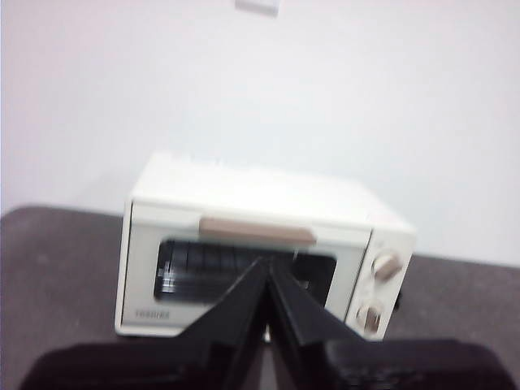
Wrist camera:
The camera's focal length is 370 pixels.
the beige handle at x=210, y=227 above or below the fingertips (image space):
above
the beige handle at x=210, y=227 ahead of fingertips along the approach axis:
27 centimetres
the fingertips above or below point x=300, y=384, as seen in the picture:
above
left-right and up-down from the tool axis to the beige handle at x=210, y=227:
6 centimetres to the left, 11 centimetres down
